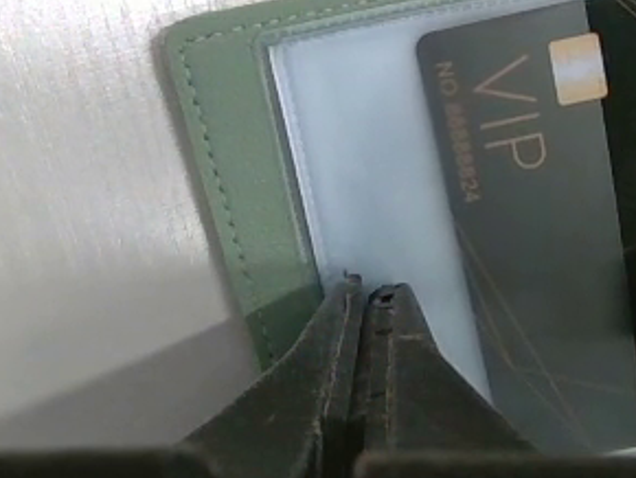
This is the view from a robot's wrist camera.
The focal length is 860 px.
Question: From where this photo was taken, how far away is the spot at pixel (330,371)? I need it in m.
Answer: 0.101 m.

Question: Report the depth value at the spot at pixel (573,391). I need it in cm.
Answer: 15.2 cm.

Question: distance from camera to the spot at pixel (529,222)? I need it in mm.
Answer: 145 mm.

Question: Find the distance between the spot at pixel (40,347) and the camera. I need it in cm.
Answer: 13.3 cm.

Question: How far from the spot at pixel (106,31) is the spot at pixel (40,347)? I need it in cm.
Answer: 4.8 cm.

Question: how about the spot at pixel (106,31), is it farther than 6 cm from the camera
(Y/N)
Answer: Y.

